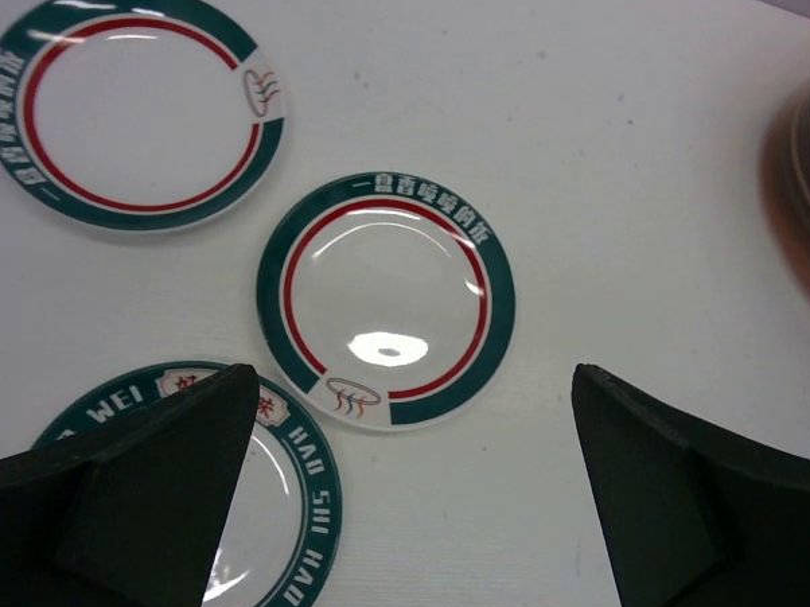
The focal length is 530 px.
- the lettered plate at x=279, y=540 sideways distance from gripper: left by 98 millimeters
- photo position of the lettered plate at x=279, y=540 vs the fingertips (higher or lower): lower
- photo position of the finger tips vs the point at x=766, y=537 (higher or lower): higher
